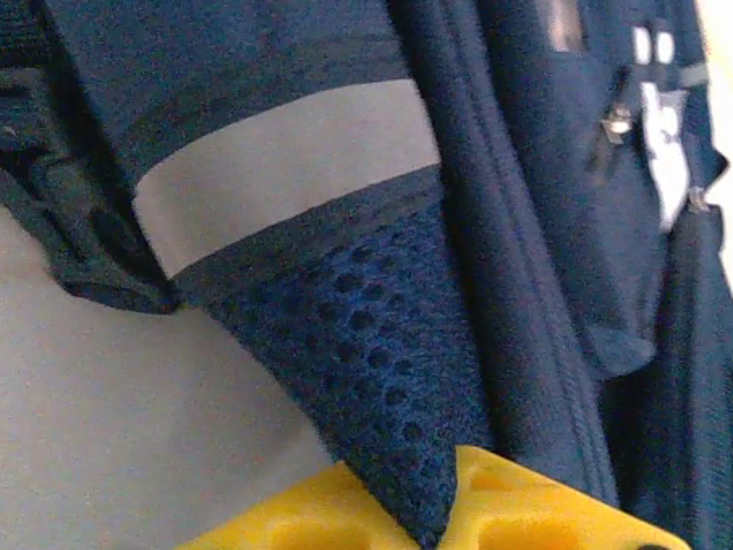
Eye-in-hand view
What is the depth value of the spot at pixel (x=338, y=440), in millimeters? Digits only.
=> 73
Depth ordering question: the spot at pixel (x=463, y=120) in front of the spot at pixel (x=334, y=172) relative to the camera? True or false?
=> False.
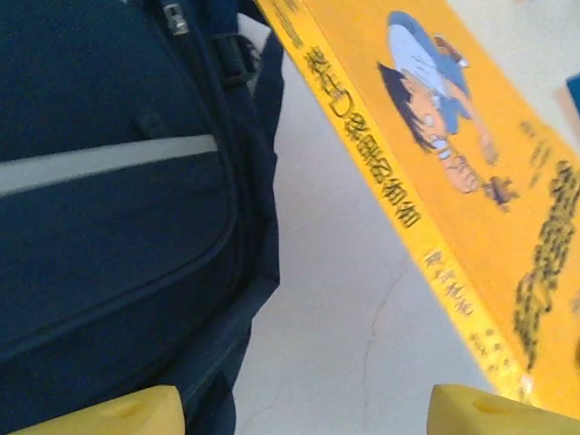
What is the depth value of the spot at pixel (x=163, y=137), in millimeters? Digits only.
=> 210
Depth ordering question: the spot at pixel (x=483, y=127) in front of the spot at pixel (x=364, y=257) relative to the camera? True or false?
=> True.
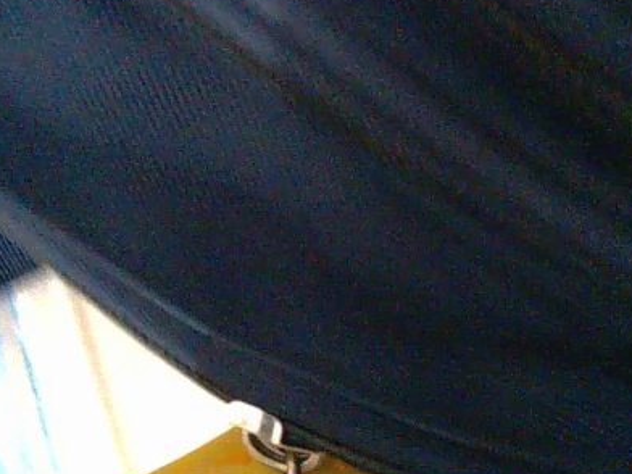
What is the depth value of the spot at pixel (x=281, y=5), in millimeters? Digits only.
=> 126
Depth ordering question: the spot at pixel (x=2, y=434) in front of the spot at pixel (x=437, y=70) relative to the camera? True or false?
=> False.
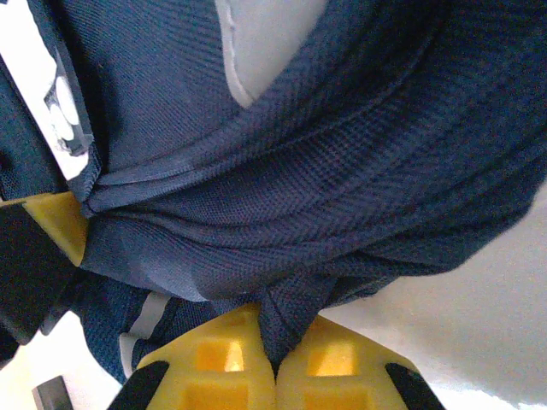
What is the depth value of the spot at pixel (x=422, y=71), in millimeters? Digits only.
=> 57
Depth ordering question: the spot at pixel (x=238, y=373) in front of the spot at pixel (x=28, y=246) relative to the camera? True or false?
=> True.
